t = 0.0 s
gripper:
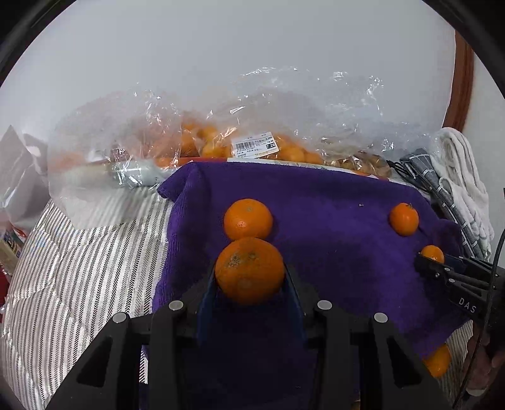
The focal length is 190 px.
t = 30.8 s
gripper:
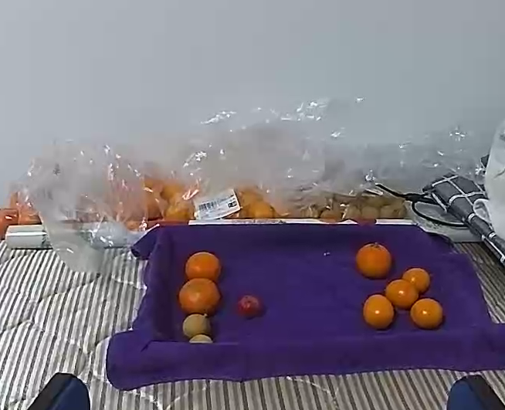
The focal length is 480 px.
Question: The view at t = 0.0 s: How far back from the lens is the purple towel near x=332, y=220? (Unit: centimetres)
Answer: 19.3 centimeters.

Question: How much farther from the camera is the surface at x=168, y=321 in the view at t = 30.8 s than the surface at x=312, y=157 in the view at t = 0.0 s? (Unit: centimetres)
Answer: 20.9 centimeters.

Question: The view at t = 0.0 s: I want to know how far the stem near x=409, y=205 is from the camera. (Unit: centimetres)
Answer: 17.9 centimeters.

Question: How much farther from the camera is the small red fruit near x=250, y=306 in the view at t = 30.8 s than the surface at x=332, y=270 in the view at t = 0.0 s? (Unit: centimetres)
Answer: 32.2 centimeters.

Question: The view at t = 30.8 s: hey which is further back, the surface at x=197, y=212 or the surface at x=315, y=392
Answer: The surface at x=197, y=212.

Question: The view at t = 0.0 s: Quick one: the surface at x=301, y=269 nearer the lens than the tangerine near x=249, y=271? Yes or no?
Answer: No.

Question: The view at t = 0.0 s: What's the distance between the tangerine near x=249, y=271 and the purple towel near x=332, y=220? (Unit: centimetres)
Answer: 13.2 centimeters.

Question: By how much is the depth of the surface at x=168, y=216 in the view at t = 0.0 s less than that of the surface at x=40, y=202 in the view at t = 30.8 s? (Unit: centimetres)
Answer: 38.7 centimeters.

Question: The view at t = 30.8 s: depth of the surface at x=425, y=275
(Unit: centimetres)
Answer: 50.5 centimeters.

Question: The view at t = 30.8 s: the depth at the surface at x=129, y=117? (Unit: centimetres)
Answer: 66.6 centimeters.

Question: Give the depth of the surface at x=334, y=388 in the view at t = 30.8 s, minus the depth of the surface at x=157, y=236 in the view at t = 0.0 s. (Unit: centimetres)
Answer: 23.7 centimeters.

